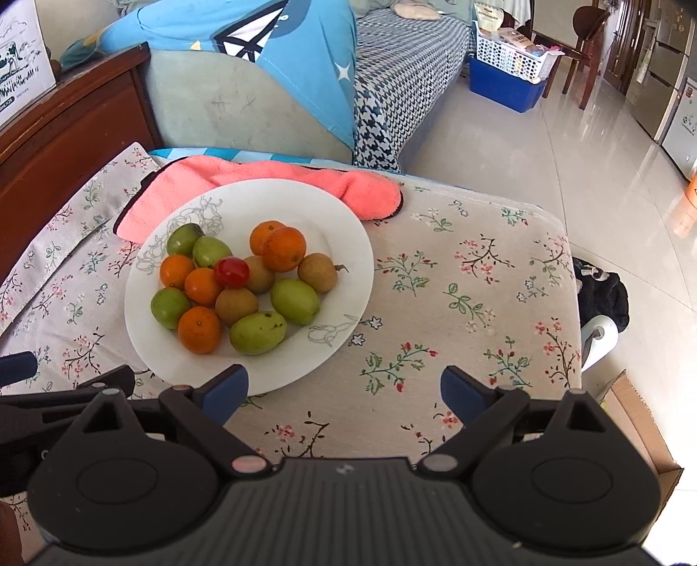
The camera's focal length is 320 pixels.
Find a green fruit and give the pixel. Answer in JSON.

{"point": [258, 333]}

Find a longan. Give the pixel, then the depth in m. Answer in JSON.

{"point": [317, 272], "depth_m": 0.219}

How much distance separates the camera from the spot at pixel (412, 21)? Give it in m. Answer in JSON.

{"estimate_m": 0.925}

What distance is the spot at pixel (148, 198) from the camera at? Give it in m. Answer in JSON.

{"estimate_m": 0.285}

